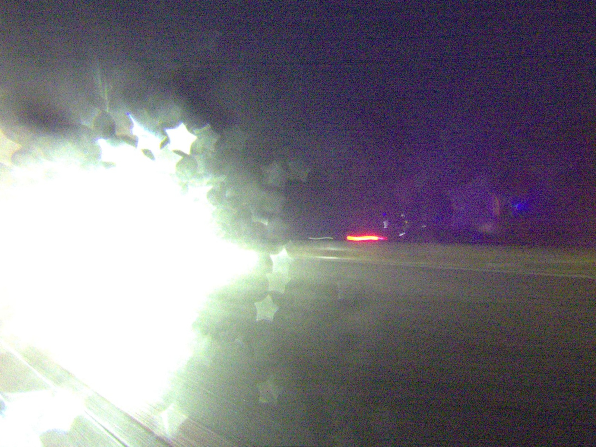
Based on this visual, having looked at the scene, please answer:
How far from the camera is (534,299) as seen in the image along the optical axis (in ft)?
23.8

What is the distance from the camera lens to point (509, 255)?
12.3m

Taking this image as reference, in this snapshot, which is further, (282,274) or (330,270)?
(330,270)

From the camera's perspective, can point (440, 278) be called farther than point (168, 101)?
Yes

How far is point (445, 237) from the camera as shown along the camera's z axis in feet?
44.8

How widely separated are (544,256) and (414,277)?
4.61 m

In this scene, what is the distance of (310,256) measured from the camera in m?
17.5

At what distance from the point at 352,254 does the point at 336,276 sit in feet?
18.2

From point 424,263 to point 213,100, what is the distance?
13.8 m

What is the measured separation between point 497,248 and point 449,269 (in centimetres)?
214

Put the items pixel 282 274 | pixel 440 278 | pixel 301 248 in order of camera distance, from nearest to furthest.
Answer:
pixel 440 278
pixel 282 274
pixel 301 248

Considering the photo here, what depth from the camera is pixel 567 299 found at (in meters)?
7.13

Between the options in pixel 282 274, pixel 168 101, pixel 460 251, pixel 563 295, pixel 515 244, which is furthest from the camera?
pixel 460 251

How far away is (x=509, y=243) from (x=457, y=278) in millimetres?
3816

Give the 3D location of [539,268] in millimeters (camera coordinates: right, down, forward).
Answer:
(7474, 1354, 11547)

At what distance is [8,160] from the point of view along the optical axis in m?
3.45

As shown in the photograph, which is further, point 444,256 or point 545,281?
point 444,256

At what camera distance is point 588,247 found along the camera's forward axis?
11.0 metres

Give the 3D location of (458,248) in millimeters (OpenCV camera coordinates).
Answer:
(5769, 879, 13377)

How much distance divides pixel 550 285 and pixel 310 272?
6.25 metres

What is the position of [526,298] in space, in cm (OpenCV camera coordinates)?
(454, 145, 743)

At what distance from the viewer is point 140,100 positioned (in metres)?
1.17

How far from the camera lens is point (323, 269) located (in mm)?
12740
